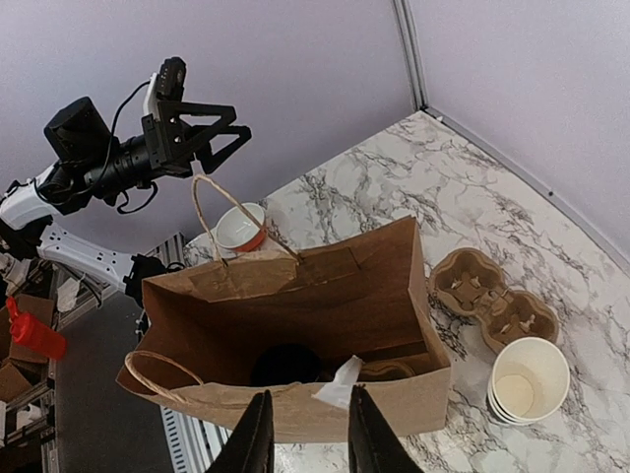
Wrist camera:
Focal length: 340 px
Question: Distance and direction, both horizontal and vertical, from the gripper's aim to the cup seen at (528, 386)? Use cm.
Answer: Right: 28.4 centimetres, then down: 23.8 centimetres.

